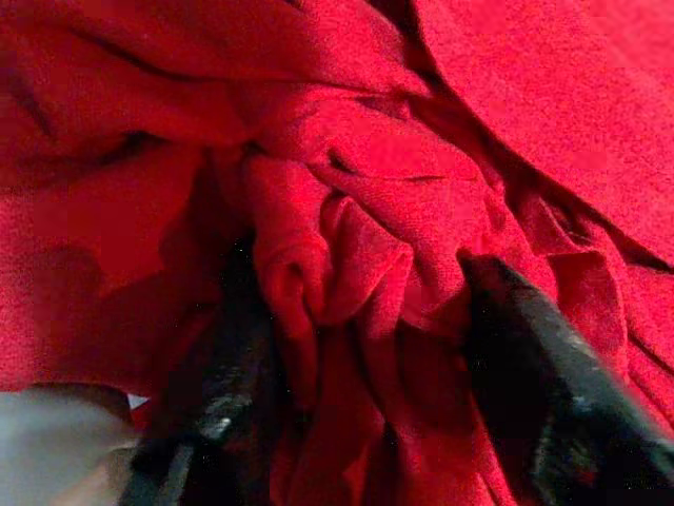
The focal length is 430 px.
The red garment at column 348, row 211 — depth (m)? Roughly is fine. roughly 0.08 metres
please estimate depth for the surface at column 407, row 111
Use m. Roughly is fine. roughly 0.09 metres
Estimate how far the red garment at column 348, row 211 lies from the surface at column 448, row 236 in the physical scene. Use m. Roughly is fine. roughly 0.02 metres
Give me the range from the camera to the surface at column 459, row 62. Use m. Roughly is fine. roughly 0.09 metres
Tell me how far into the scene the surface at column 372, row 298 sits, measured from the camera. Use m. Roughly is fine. roughly 0.07 metres
